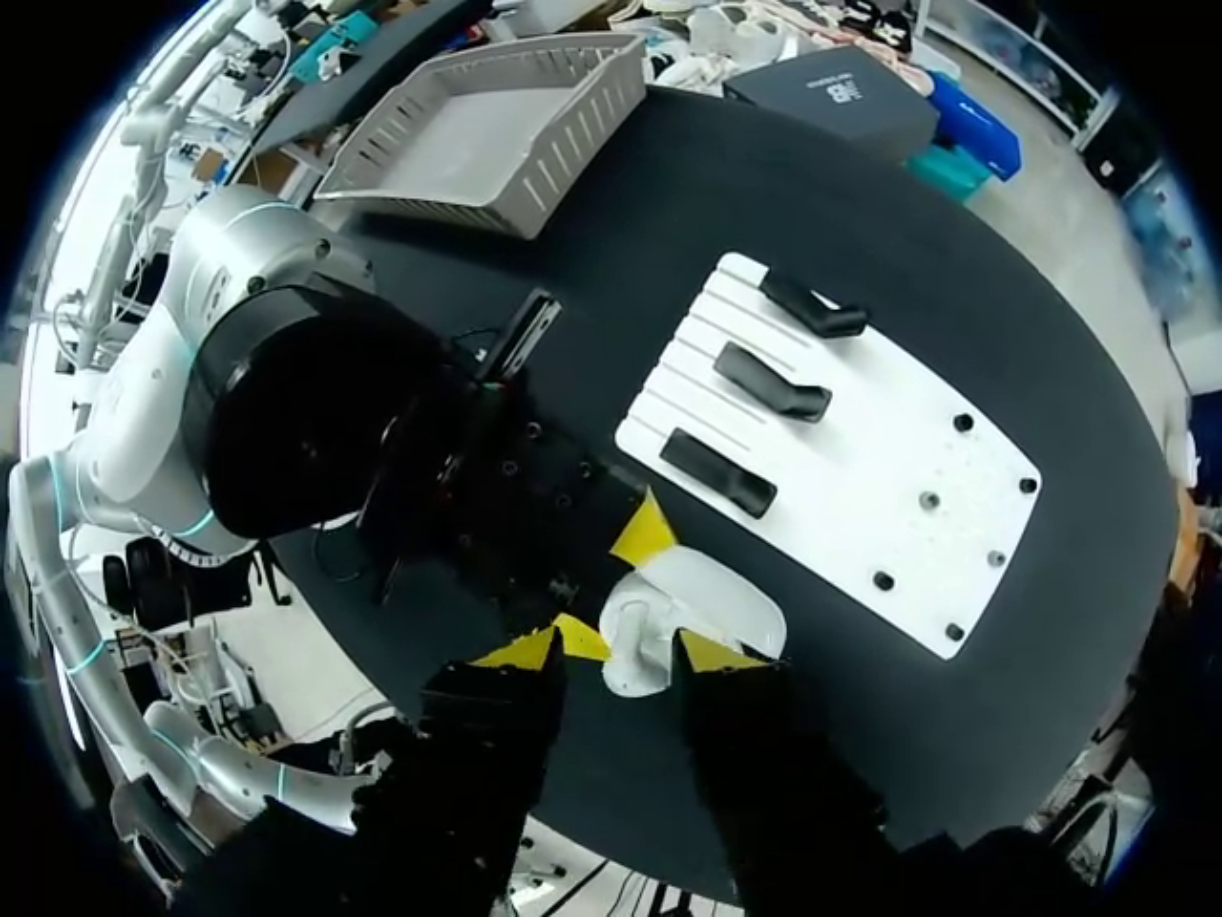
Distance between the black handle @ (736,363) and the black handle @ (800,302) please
2.4 inches

